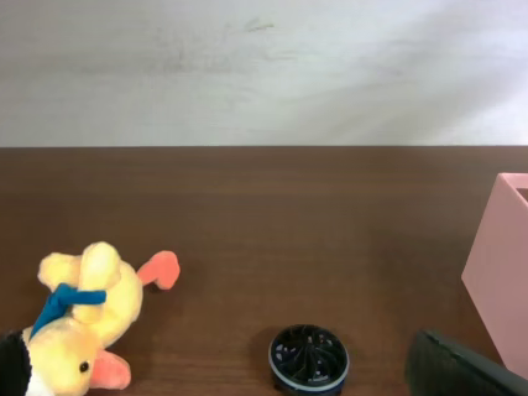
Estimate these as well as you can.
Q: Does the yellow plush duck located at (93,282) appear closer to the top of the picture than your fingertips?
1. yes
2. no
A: 1. yes
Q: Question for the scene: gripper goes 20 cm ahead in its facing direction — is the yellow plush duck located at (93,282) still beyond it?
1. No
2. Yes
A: 1. No
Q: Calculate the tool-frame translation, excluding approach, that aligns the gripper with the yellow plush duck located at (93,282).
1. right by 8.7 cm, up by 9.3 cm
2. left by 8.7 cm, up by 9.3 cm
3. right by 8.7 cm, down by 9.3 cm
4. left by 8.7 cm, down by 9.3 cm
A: 4. left by 8.7 cm, down by 9.3 cm
